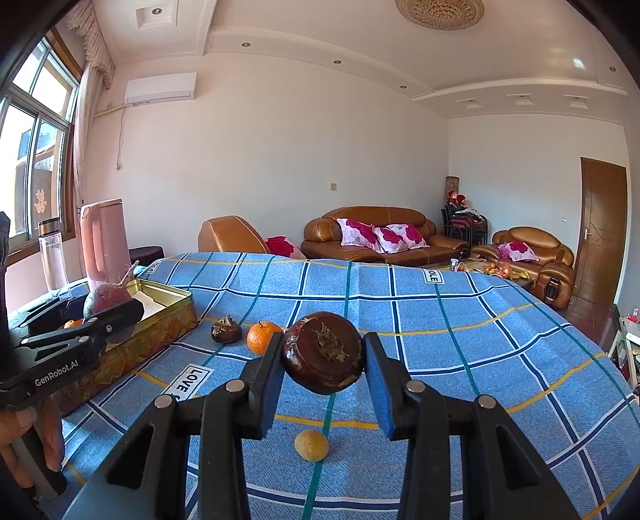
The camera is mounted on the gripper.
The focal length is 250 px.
1. Is the distance from the camera to the blue checked cloth at (x=460, y=332) smaller than the distance from the camera to pixel (x=207, y=155)?
Yes
2. Which is closest to the camera between pixel (x=360, y=325) and pixel (x=404, y=238)?
Pixel (x=360, y=325)
3. what depth is pixel (x=456, y=255) at
(in metres)
2.88 m
4. From the viewpoint of this shot, is pixel (x=529, y=218) under 5 m away?
Yes
5. Is pixel (x=372, y=352) more remote from the camera than pixel (x=255, y=148)?
No
